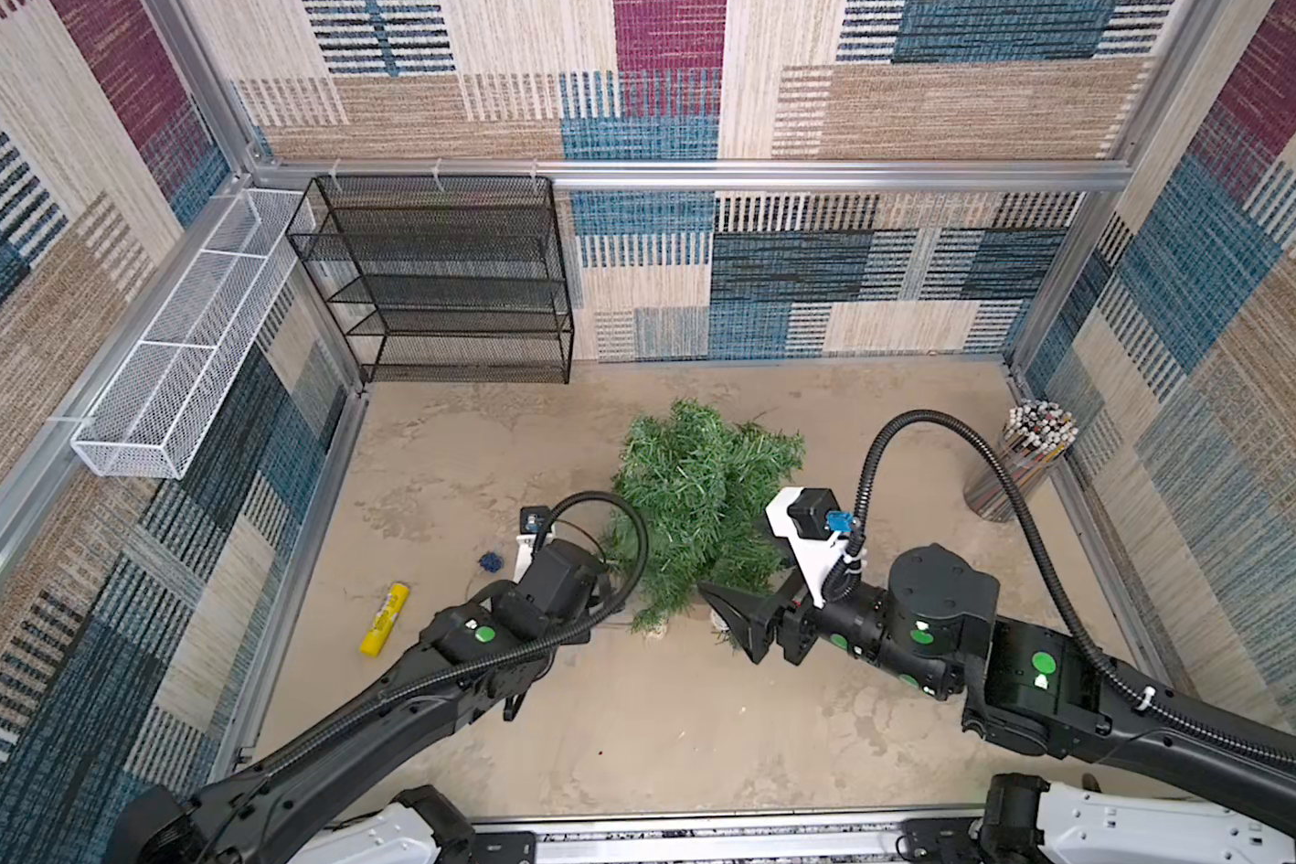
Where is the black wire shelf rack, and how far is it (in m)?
(424, 278), 1.131 m
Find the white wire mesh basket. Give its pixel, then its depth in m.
(148, 424), 0.709 m
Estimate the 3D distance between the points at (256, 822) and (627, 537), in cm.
37.8
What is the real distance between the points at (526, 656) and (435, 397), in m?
0.75
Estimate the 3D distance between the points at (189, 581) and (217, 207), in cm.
47.1
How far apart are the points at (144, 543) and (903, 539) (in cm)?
95.0
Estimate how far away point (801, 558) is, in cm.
53.4
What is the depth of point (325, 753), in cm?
46.5
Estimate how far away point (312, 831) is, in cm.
44.8
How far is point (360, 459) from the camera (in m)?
1.12
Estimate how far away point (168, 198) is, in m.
0.82
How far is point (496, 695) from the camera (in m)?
0.56
